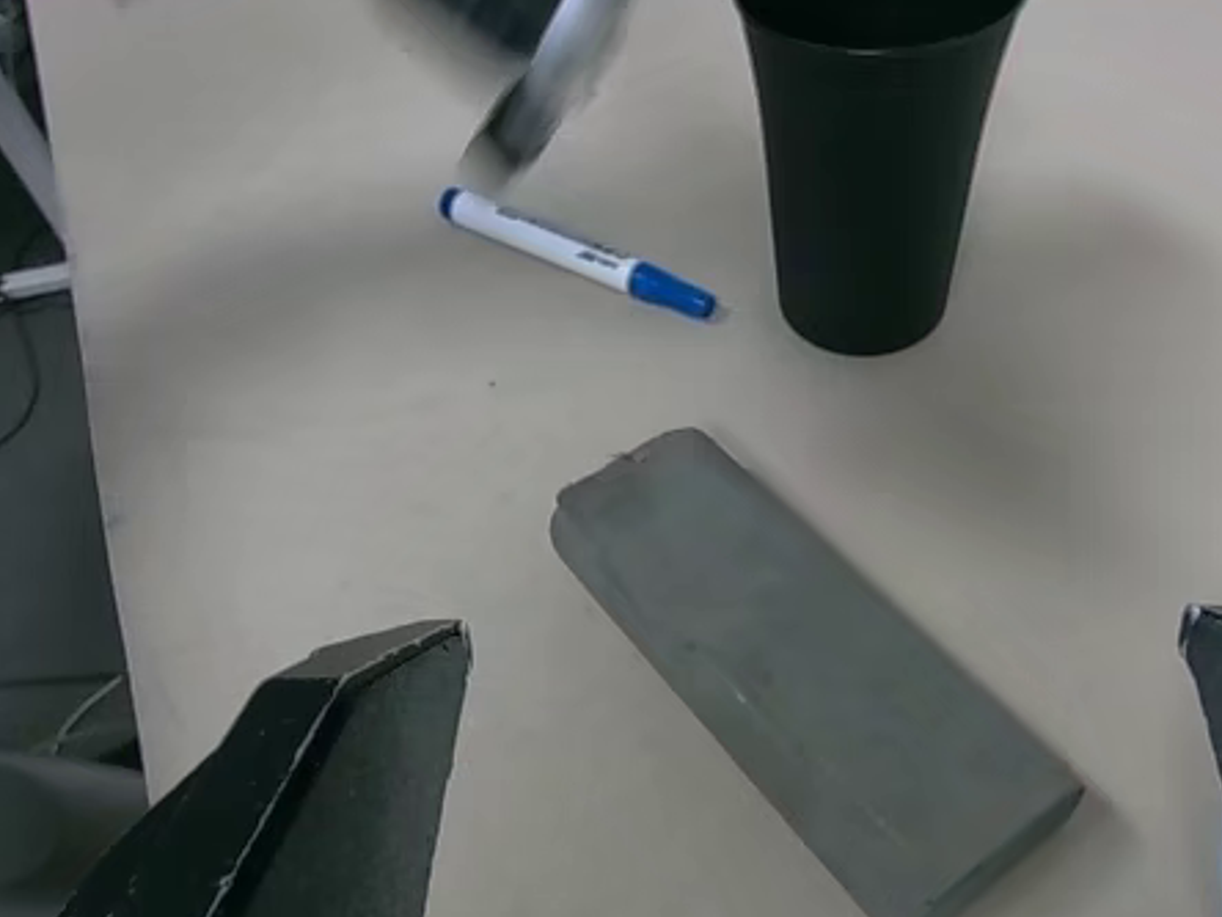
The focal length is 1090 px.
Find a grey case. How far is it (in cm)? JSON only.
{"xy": [909, 777], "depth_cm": 25.1}
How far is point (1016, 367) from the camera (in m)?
0.365
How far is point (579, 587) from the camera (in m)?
0.324
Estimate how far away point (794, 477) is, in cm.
34.2
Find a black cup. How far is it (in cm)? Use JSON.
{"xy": [876, 15], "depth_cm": 34.3}
